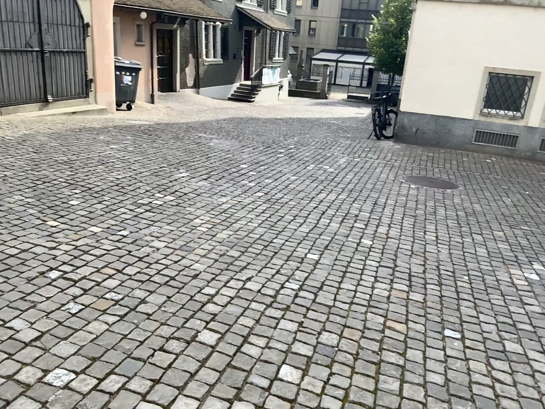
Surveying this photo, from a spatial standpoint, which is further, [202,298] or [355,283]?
[355,283]

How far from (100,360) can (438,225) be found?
3734 millimetres

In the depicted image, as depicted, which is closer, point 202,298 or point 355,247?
point 202,298

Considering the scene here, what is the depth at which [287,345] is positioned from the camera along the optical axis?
7.81 feet

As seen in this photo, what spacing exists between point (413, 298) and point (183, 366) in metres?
1.68

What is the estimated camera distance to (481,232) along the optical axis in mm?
4730

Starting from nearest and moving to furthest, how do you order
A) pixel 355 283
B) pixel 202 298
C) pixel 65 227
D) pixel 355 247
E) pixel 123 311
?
pixel 123 311, pixel 202 298, pixel 355 283, pixel 65 227, pixel 355 247

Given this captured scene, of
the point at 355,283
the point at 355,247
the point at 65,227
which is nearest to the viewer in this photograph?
the point at 355,283

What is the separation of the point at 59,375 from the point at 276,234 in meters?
2.30

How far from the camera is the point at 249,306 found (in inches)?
107

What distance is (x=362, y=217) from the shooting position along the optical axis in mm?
4758

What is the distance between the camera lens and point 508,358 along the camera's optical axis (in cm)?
253

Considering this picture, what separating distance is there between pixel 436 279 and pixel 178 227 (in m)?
2.11

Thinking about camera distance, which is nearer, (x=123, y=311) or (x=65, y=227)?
(x=123, y=311)

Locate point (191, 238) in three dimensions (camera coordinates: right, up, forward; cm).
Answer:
(-62, -27, 367)

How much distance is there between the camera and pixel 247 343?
7.72 ft

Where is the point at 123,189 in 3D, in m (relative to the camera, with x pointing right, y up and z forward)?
(-1.51, 0.16, 4.77)

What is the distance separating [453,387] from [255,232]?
7.02 ft

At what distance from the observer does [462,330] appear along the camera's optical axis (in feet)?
9.01

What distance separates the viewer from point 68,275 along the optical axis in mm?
2811

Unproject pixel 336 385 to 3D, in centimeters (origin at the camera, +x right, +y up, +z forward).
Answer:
(32, -85, 213)

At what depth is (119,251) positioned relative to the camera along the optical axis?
10.7 feet

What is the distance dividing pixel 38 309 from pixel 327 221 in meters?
2.78
